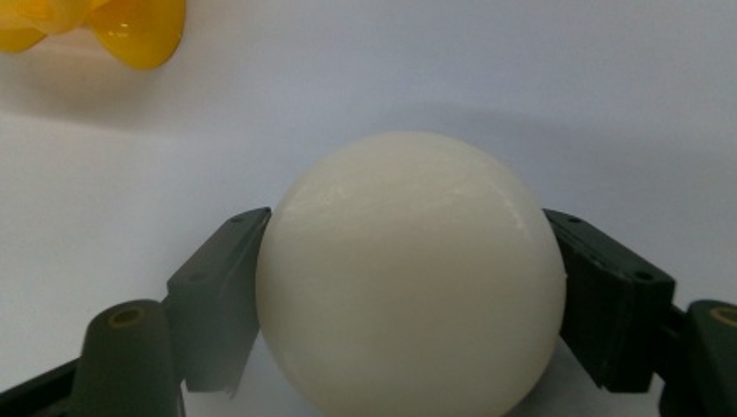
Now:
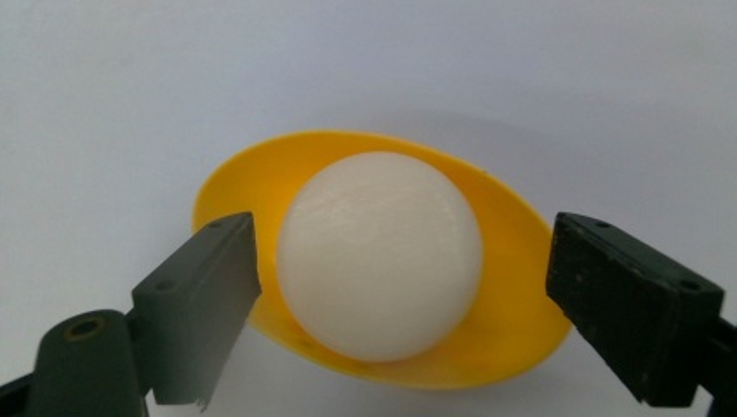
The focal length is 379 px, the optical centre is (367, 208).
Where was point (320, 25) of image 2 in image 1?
out of view
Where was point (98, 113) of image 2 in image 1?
out of view
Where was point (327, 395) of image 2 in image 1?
[26, 158]
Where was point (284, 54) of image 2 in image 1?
out of view
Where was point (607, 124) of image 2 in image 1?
out of view
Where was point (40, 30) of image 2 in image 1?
out of view
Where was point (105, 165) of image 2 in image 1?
out of view
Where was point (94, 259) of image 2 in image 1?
out of view
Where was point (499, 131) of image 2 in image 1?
out of view
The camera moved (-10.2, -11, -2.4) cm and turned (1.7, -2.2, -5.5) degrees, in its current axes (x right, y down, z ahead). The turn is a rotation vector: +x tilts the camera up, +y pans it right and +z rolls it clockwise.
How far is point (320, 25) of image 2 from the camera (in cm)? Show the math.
In image 1: out of view, so can't triangulate
Estimated depth ≈ 20.8 cm
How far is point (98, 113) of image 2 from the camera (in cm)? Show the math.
In image 1: out of view, so can't triangulate
Estimated depth ≈ 22.7 cm
